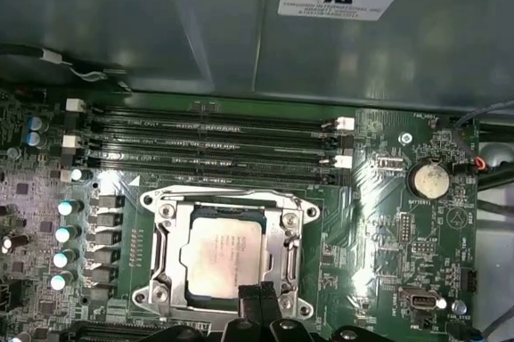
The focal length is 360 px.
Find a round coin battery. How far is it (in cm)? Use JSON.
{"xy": [428, 180], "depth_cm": 19.8}
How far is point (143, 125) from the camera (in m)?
0.20
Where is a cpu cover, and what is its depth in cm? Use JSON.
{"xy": [160, 248], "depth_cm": 19.8}
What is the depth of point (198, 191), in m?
0.20
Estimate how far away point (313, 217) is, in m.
0.20
